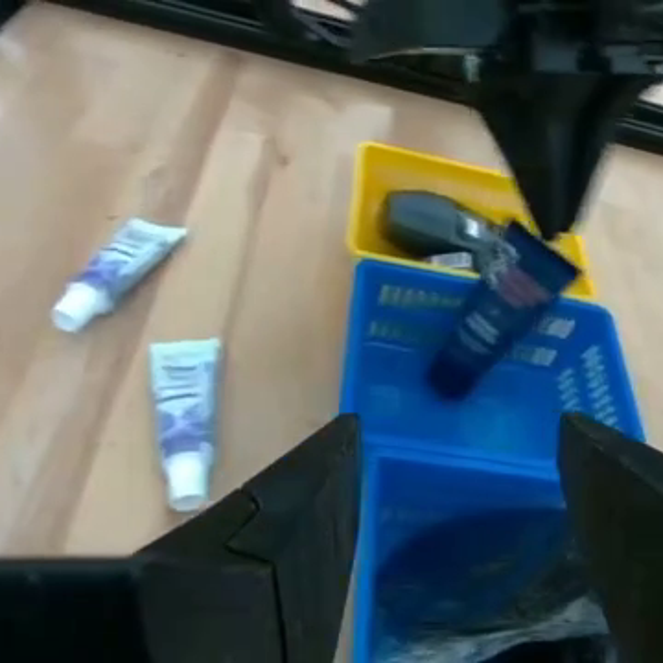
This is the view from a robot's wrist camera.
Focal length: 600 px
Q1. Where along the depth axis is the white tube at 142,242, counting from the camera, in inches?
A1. Around 13.9 in

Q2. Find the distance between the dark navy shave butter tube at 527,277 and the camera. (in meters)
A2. Around 0.287 m

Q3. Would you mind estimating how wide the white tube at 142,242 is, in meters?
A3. Around 0.027 m

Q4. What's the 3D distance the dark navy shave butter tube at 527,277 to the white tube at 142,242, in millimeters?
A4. Around 225 mm

